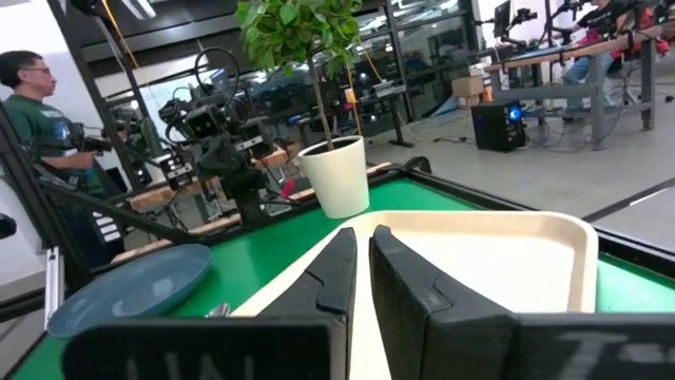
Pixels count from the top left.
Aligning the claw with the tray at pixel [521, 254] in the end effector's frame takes 0.209 m to the right and 0.162 m down.
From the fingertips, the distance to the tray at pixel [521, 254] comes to 0.370 m.
